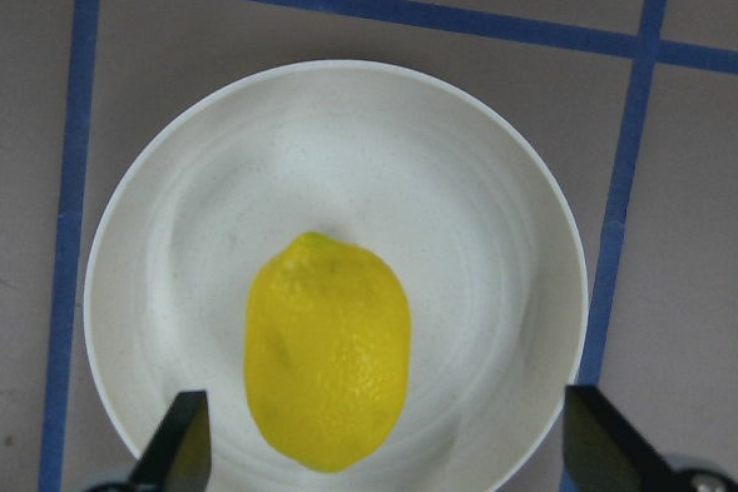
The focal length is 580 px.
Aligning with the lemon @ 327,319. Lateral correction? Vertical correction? 16 mm left; 12 mm up.
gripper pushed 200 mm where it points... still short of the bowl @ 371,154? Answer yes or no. No.
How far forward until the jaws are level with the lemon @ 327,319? About 31 mm.
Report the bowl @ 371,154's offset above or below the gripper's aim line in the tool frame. 63 mm up.
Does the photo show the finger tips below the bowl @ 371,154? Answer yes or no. Yes.
